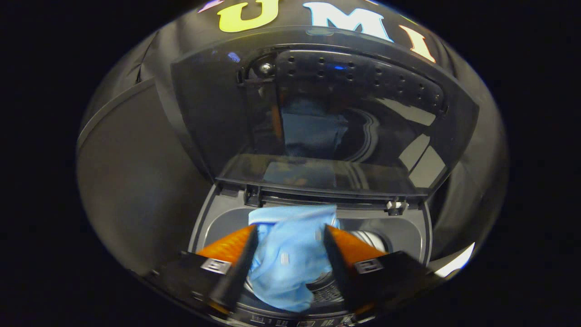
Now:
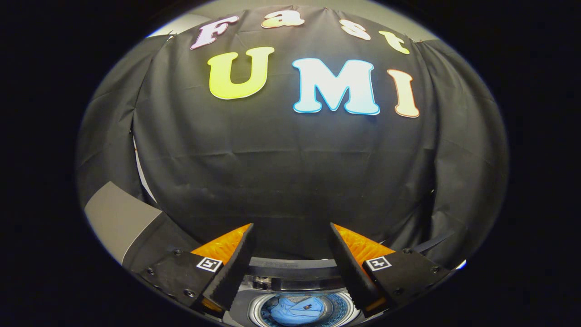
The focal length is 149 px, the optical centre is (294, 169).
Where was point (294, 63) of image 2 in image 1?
[304, 4]
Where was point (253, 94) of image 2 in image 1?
[265, 24]
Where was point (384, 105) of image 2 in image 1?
[399, 43]
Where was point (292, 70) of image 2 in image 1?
[303, 8]
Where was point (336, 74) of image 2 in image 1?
[347, 14]
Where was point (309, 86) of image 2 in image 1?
[321, 19]
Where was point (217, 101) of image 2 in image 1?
[226, 35]
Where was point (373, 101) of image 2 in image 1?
[387, 36]
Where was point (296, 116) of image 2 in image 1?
[309, 39]
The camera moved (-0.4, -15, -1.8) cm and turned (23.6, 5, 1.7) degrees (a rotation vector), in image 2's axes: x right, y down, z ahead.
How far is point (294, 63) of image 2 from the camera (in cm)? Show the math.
Same point in image 1: (304, 4)
Lens distortion: too large to triangulate
Depth ≈ 48.0 cm
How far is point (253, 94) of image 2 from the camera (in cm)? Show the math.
Same point in image 1: (265, 24)
Lens distortion: too large to triangulate
Depth ≈ 53.9 cm
